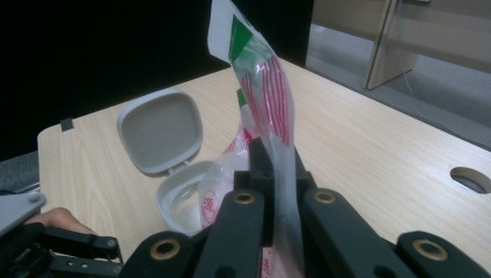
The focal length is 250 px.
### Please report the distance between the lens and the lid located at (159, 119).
It's roughly 224 mm from the lens.

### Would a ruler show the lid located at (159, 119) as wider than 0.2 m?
No.

